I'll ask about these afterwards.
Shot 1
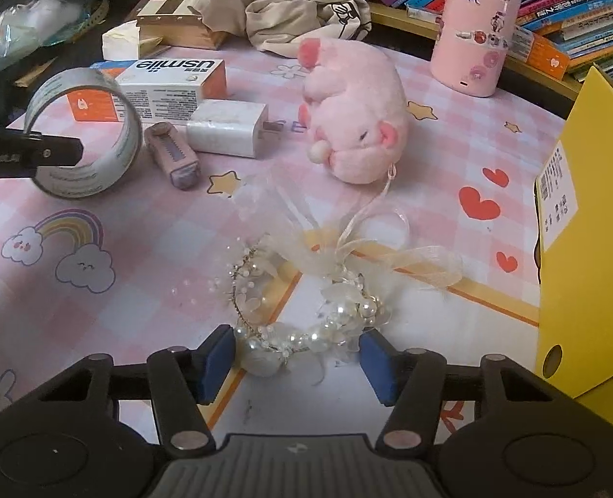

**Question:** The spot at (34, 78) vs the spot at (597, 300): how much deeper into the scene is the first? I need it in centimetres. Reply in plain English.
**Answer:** The front-to-back separation from the spot at (597, 300) back to the spot at (34, 78) is 21.3 centimeters.

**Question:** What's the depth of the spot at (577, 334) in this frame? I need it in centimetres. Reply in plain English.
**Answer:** The z-distance from the camera to the spot at (577, 334) is 13.2 centimeters.

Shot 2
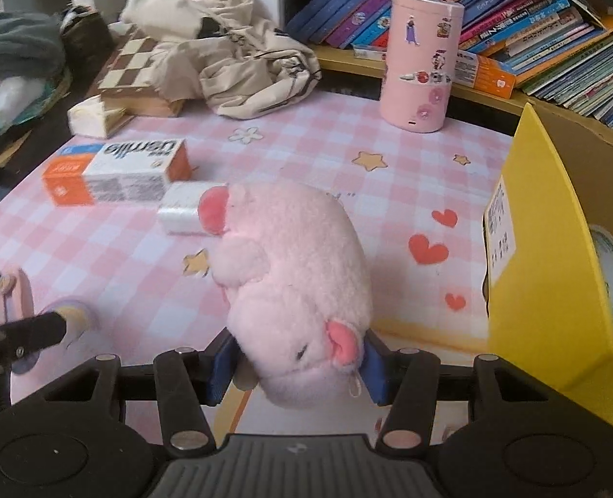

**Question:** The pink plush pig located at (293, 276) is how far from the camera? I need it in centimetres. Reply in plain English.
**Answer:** The pink plush pig located at (293, 276) lies at roughly 12.5 centimeters from the camera.

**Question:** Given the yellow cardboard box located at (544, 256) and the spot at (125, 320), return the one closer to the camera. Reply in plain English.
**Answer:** For the yellow cardboard box located at (544, 256) versus the spot at (125, 320), closer to the camera is the yellow cardboard box located at (544, 256).

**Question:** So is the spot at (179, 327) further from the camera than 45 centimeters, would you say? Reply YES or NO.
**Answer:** NO

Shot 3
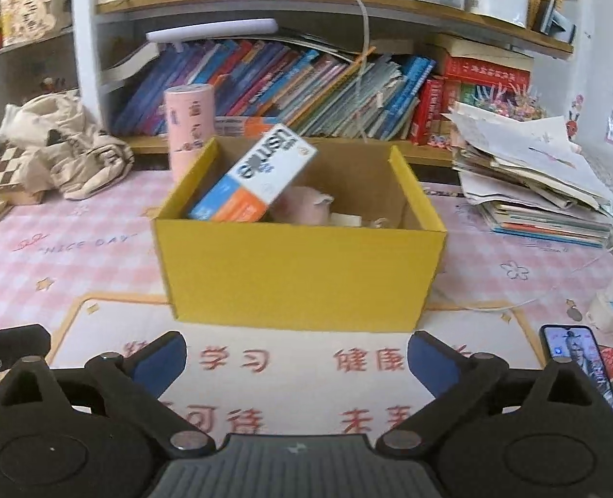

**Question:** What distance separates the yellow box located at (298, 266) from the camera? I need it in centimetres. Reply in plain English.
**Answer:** Looking through the camera, the yellow box located at (298, 266) is about 29.7 centimeters away.

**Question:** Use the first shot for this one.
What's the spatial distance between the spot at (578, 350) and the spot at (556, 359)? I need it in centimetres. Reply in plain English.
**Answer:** A string stretched from the spot at (578, 350) to the spot at (556, 359) would measure 2.0 centimeters.

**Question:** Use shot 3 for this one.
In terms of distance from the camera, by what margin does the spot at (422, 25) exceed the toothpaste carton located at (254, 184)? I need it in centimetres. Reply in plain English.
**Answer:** Measured from the camera, the spot at (422, 25) sits behind the toothpaste carton located at (254, 184) by 29.0 centimeters.

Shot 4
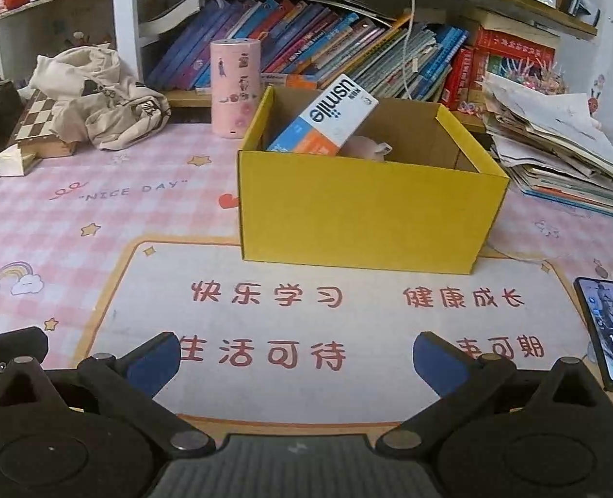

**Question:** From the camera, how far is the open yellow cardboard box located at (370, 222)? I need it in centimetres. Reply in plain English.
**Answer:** Relative to the camera, the open yellow cardboard box located at (370, 222) sits at a depth of 31.9 centimeters.

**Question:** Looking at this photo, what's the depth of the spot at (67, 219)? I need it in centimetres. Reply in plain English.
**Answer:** The scene depth at the spot at (67, 219) is 38.7 centimeters.

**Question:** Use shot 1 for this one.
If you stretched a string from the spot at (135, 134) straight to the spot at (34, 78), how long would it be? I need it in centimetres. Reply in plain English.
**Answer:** The direct distance between the spot at (135, 134) and the spot at (34, 78) works out to 31.5 centimeters.

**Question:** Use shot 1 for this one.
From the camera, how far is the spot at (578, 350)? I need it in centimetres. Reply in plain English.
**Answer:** Seen from the camera, the spot at (578, 350) lies at a depth of 12.6 centimeters.

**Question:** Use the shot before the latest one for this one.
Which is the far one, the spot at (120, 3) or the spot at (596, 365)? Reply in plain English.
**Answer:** Comparing the spot at (120, 3) with the spot at (596, 365), the object at greater depth is the spot at (120, 3).

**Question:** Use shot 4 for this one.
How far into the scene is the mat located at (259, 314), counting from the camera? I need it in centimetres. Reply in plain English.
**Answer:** The distance from the camera to the mat located at (259, 314) is 30.4 centimeters.

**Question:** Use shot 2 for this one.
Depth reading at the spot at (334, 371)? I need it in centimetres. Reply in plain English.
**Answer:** From the lens, the spot at (334, 371) is about 11.5 centimeters away.

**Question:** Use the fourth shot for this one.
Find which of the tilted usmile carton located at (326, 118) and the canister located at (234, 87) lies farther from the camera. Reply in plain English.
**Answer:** Between the canister located at (234, 87) and the tilted usmile carton located at (326, 118), the one that lies farther from the camera is the canister.

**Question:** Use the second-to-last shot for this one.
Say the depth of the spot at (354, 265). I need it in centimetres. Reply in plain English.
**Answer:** The scene depth at the spot at (354, 265) is 29.5 centimeters.

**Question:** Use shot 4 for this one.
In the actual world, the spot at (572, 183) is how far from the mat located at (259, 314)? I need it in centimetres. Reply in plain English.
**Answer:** The estimated distance from the mat located at (259, 314) to the spot at (572, 183) is 55.3 centimeters.

